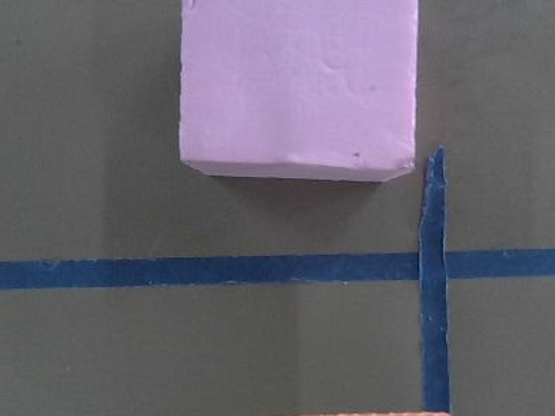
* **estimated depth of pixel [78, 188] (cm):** 23.1
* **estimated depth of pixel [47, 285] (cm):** 23.0
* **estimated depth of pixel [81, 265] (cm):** 23.0
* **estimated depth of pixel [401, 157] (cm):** 17.1
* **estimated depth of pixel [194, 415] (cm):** 22.9
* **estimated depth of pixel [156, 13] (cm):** 23.2
